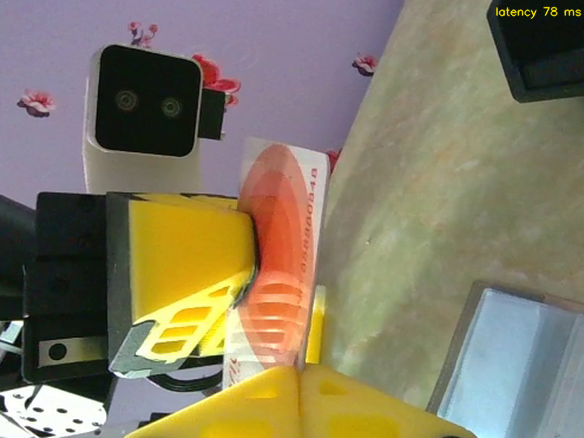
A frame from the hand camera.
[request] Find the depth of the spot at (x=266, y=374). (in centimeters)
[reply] Roughly 8.5 centimeters.
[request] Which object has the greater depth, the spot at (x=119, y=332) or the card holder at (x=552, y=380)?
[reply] The card holder at (x=552, y=380) is farther.
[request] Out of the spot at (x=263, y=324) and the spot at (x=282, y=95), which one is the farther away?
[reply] My answer is the spot at (x=282, y=95).
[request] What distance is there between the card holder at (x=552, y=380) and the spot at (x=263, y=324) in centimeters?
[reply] Straight line: 20.8 centimeters.
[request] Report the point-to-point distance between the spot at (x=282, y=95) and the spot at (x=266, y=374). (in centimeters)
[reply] roughly 68.5 centimeters
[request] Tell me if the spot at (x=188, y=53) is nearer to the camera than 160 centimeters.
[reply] Yes
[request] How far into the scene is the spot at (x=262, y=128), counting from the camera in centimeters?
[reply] 72.8 centimeters from the camera.
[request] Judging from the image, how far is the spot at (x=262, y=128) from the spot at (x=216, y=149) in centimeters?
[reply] Around 8.1 centimeters, point to point.
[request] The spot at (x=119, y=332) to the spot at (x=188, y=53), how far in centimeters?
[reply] Around 62.9 centimeters.
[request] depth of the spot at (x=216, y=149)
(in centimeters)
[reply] I'd say 71.1 centimeters.
